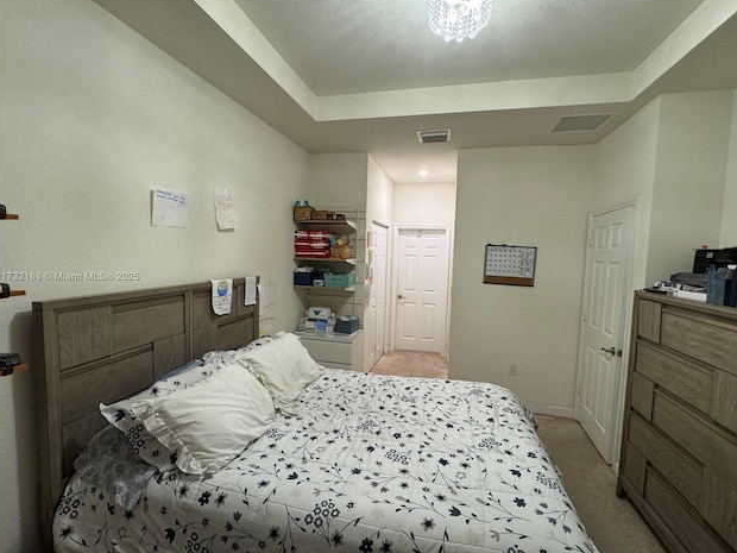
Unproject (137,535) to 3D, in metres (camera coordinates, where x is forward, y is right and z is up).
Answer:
(1.27, -0.88, -0.98)

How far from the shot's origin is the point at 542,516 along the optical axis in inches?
45.2

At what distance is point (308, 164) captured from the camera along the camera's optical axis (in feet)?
12.1

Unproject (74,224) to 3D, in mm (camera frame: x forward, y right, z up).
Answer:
(1405, -1240, 221)

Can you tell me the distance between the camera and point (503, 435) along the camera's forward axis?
1641 mm

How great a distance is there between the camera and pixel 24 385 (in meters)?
1.25

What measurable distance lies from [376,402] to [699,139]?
8.56 ft

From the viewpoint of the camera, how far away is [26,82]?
123 cm

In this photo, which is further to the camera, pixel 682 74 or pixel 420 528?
pixel 682 74

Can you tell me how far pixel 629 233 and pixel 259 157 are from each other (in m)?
2.88

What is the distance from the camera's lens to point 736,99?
204 centimetres

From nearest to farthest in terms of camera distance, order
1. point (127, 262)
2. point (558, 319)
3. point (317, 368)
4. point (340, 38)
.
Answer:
point (127, 262) → point (340, 38) → point (317, 368) → point (558, 319)

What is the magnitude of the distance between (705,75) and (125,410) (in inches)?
133

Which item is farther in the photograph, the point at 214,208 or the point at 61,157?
the point at 214,208

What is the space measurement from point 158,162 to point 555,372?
3696 millimetres

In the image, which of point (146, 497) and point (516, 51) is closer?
point (146, 497)

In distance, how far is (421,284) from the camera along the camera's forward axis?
204 inches

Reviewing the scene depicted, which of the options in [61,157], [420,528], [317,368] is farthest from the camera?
[317,368]

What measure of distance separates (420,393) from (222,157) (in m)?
2.05

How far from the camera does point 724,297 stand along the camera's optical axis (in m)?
1.52

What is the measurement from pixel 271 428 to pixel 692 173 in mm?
2946

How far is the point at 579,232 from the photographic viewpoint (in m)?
3.20

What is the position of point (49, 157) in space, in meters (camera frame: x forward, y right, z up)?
(1.31, -1.25, 0.47)
